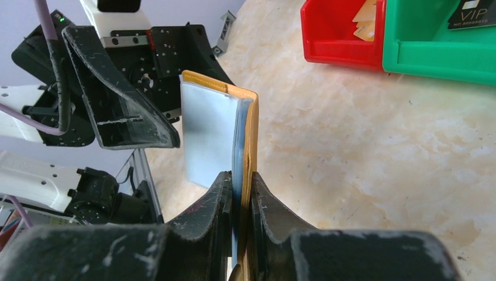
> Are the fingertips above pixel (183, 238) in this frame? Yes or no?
Yes.
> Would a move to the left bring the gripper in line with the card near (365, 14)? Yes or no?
no
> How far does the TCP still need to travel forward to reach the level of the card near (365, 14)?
It's 26.9 cm.
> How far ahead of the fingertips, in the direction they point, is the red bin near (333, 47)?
20.4 cm in the pointing direction.
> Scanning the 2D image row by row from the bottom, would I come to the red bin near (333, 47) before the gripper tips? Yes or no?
No.
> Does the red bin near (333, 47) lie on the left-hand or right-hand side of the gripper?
For the red bin near (333, 47), it's right.
